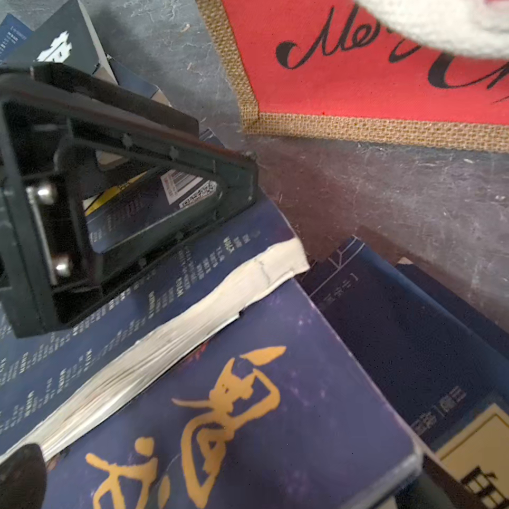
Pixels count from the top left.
what's the side-to-side gap from the fingers to the dark blue book seen at (261,445)

right by 1.1 cm

What's the distance from my viewpoint to the dark blue book seen at (261,445)?

approx. 9.8 cm

